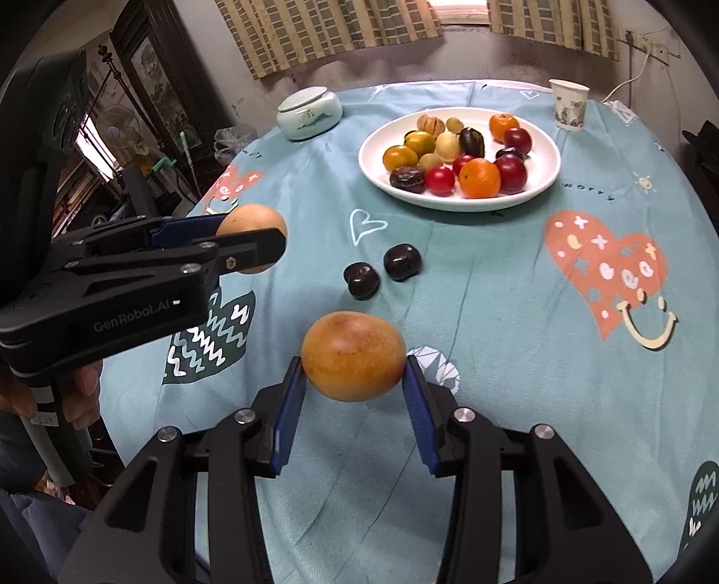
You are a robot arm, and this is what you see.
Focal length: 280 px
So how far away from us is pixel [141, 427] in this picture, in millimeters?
Roughly 227 mm
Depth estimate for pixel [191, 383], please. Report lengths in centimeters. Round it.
Roughly 24 cm
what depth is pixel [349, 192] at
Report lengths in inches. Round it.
Roughly 13 in
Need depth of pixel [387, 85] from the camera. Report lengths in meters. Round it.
Roughly 0.56 m
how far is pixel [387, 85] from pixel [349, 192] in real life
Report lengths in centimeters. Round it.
Roughly 48 cm
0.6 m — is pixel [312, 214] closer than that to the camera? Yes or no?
Yes
